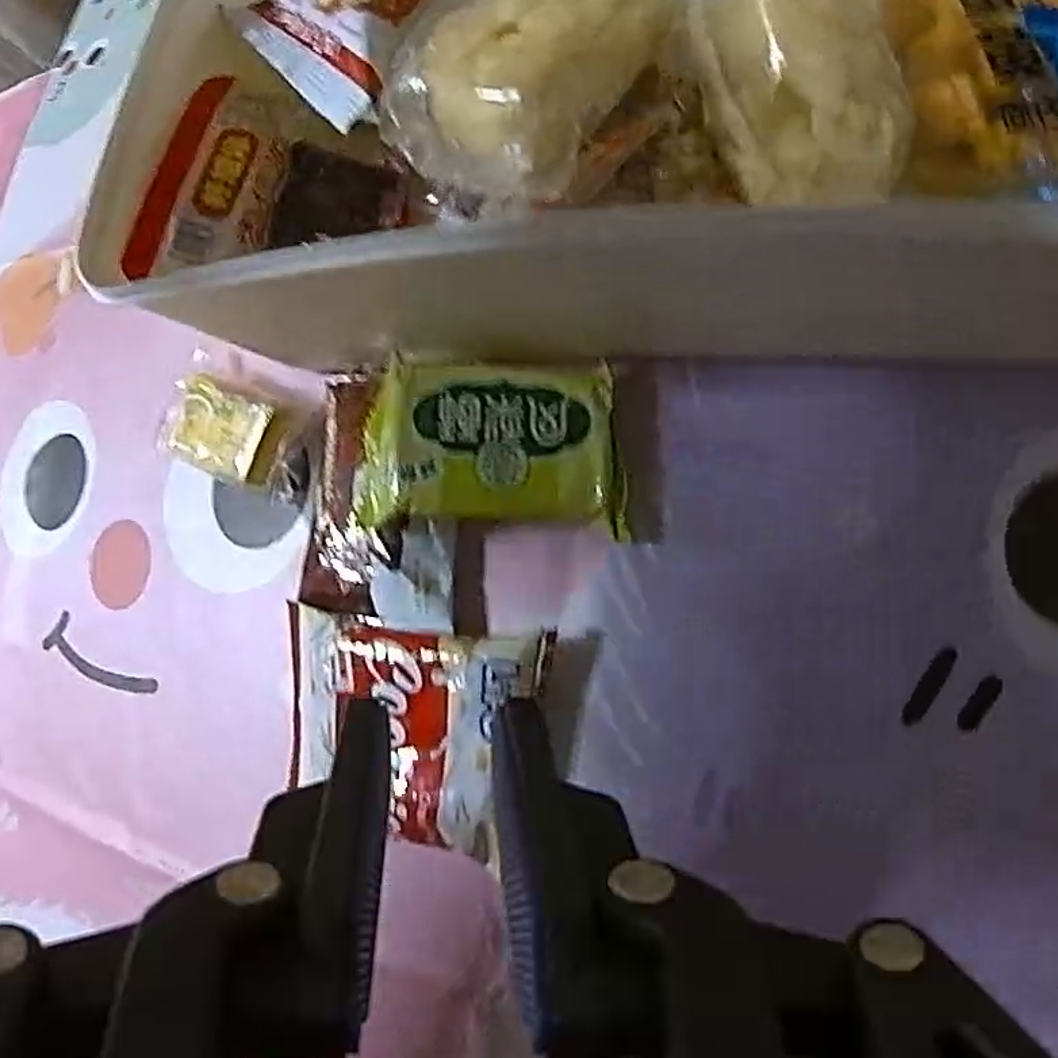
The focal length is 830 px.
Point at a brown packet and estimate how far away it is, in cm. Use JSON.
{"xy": [334, 503], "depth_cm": 24.1}
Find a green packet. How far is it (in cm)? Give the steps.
Location: (503, 441)
Endpoints: (363, 441), (615, 452)
Span in pixels = √((615 − 363)² + (452 − 441)²) = 252 px
Real span ≈ 6.7 cm
Depth = focal length × real span ÷ span in pixels = 830 × 6.7 ÷ 252 = 22.1 cm
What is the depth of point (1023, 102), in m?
0.147
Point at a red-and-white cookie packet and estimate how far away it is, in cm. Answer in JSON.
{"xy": [420, 698], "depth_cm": 22.1}
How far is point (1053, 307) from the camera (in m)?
0.145
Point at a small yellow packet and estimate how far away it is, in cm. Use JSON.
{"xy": [225, 426], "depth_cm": 26.1}
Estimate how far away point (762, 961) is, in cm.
6.2
